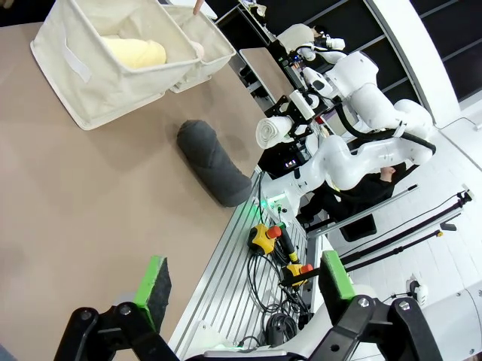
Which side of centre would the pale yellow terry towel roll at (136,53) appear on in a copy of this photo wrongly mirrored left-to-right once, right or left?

Right

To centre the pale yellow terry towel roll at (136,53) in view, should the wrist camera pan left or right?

Left

